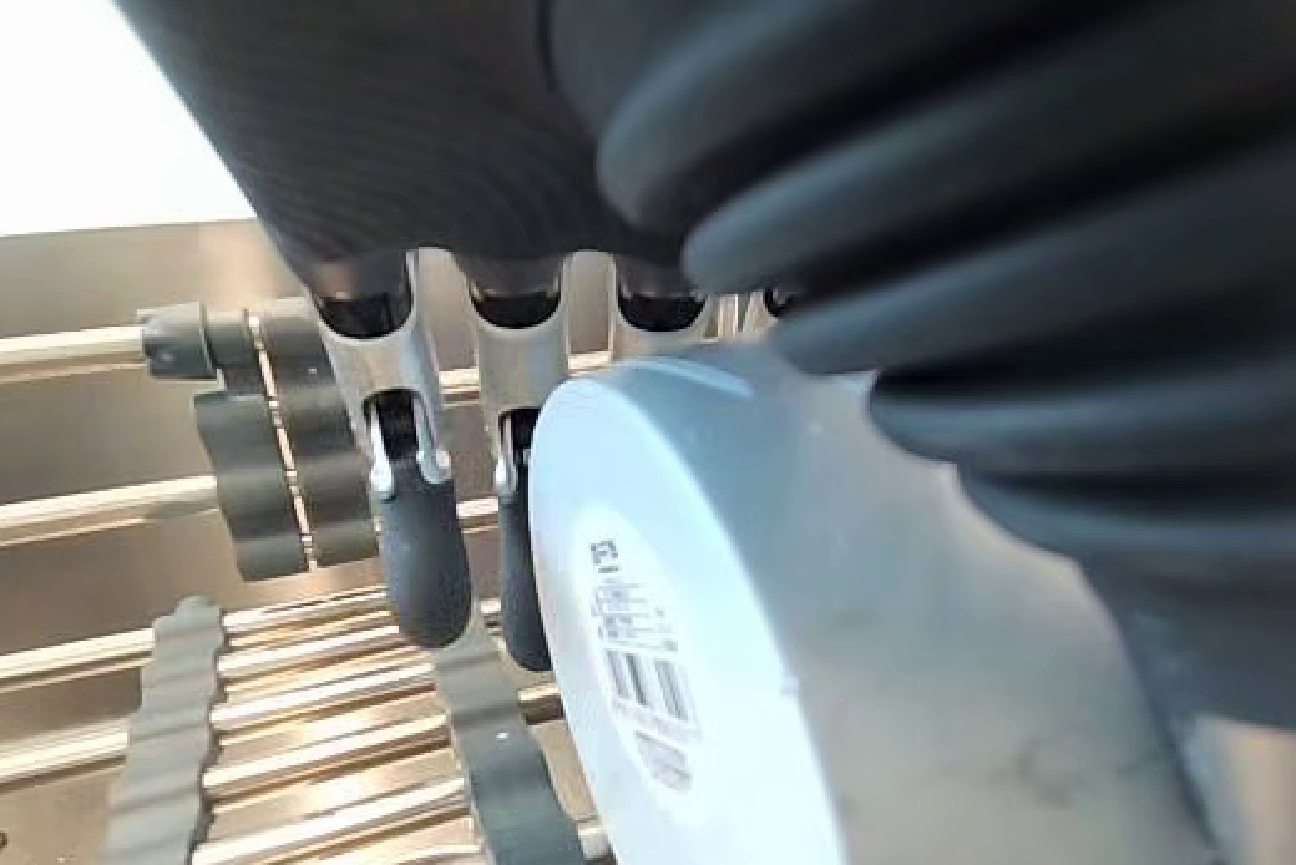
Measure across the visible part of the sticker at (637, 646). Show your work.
True span: about 3.0 cm
Edge pixels: (610, 513), (669, 799)
Apparent span = sqrt((669 - 610)^2 + (799 - 513)^2) = 292 px
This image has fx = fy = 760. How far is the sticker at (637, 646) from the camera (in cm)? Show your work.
Depth = focal length * true span / apparent span = 760 * 3.0 / 292 = 7.8 cm
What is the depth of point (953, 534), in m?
0.059
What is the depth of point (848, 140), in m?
0.052
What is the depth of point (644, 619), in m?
0.076
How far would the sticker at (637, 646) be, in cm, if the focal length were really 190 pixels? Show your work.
Depth = focal length * true span / apparent span = 190 * 3.0 / 292 = 2.0 cm
